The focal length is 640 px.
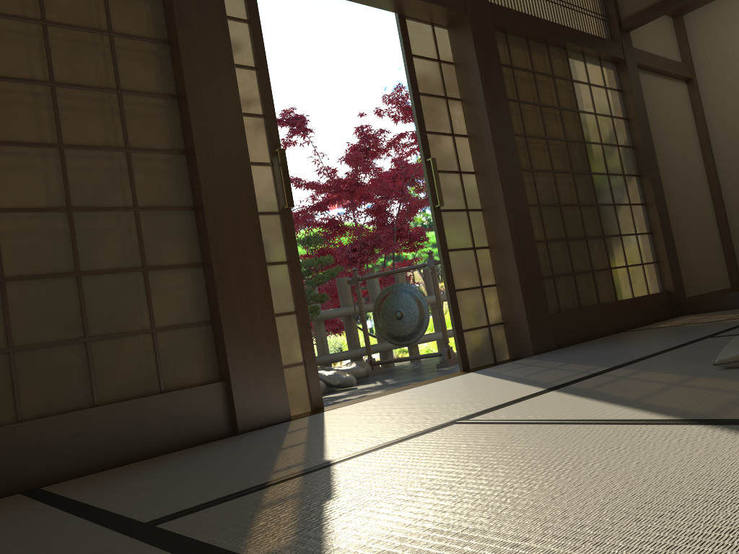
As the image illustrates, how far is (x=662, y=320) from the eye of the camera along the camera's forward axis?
5167mm

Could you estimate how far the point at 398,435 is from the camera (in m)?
1.93

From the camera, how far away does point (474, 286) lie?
402 cm

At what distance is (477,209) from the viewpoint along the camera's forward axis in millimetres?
4153

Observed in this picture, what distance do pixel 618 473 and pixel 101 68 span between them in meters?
2.44

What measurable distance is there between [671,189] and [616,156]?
2.88 ft

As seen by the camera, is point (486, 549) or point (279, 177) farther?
point (279, 177)

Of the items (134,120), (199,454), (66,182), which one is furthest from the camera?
(134,120)

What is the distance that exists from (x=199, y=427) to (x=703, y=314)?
4109 millimetres

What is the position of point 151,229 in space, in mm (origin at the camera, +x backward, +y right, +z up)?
(-2630, -894, 194)

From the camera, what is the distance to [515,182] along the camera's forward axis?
13.6 ft

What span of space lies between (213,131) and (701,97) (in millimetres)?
5477

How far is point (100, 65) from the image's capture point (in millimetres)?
2611

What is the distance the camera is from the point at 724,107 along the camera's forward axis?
6.21 meters

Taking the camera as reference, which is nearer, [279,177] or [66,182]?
[66,182]

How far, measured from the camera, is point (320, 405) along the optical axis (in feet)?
10.2

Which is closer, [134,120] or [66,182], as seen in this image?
[66,182]

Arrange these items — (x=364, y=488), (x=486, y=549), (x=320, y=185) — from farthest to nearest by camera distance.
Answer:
(x=320, y=185), (x=364, y=488), (x=486, y=549)

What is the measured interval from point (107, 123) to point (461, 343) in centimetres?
227

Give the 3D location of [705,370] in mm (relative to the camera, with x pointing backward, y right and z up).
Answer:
(-2158, 1133, -315)

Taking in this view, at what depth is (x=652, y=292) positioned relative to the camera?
523 cm

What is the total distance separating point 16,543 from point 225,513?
482 millimetres

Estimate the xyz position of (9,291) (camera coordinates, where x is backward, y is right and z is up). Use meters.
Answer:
(-2.26, -1.27, -0.05)
